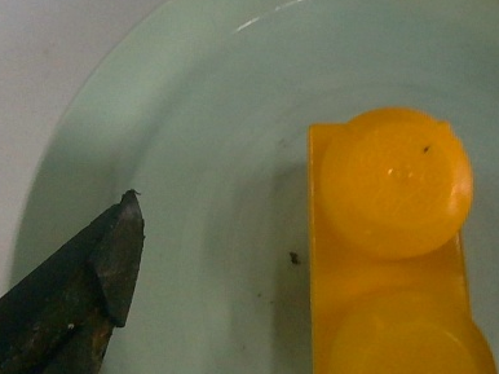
- If the camera panned left, would the yellow block at (x=393, y=264)'s distance from the centre of the view grow?
= yes
- To push the yellow block at (x=393, y=264) aside, should the gripper travel along the left or right part of the frame?
= right
